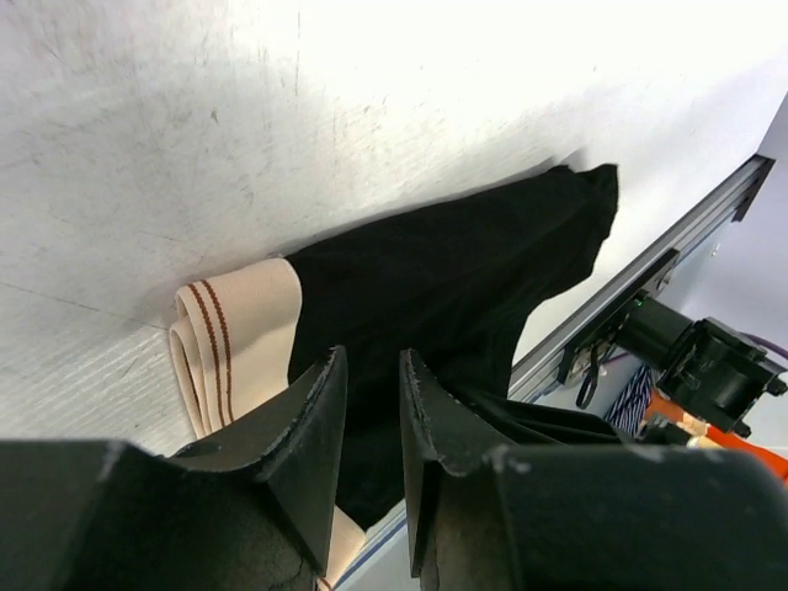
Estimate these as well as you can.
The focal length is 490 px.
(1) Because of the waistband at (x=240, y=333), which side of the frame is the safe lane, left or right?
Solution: Right
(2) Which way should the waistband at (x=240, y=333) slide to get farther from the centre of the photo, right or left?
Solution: Left
